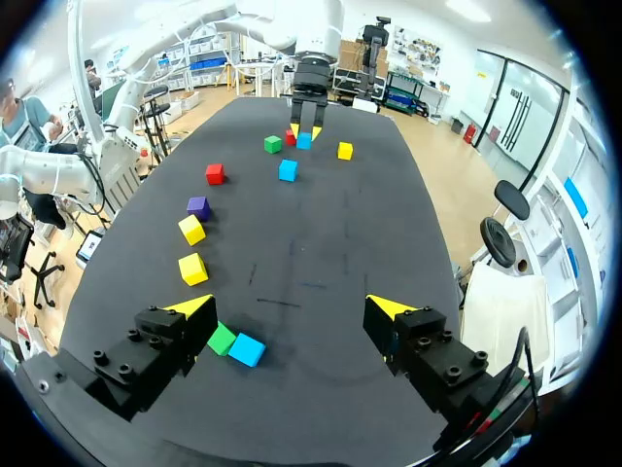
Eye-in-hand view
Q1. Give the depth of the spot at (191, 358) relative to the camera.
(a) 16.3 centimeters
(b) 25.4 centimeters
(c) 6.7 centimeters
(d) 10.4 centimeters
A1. (c)

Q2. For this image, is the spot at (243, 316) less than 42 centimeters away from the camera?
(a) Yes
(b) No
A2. (a)

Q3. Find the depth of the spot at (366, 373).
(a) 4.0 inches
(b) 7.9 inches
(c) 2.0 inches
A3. (b)

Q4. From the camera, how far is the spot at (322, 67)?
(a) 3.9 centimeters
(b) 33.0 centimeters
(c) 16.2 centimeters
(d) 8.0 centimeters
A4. (b)

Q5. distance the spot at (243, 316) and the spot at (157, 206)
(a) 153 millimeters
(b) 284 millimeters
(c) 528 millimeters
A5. (b)

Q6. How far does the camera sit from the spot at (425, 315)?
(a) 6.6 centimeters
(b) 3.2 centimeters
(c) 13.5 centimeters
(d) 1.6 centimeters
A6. (a)

